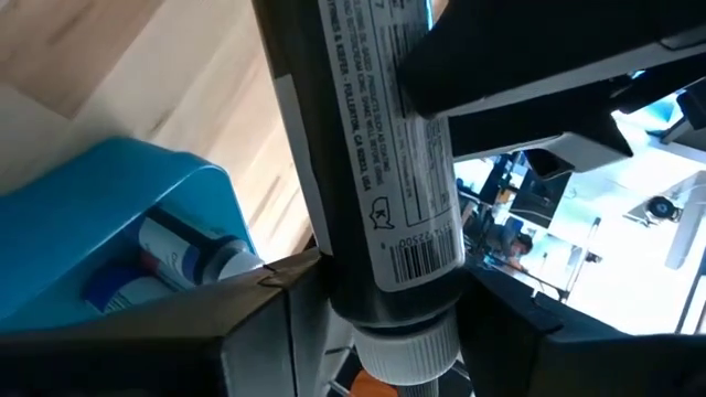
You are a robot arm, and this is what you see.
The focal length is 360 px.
Question: If the white cap at (410, 358) had been mistakenly moved to exactly where the bottle at (121, 287) is, which way would it need to go back in the image, right or left?
Answer: Right.

Question: If you number the objects in this photo along a horizontal line so that the white cap at (410, 358) gets a larger number than the bottle at (121, 287), do you start counting from the left or right?
Answer: Left.

Question: If the camera faces along -z, as in OpenGL, which would have the larger z coordinate, the bottle at (121, 287) or the white cap at (410, 358)?
Answer: The white cap.

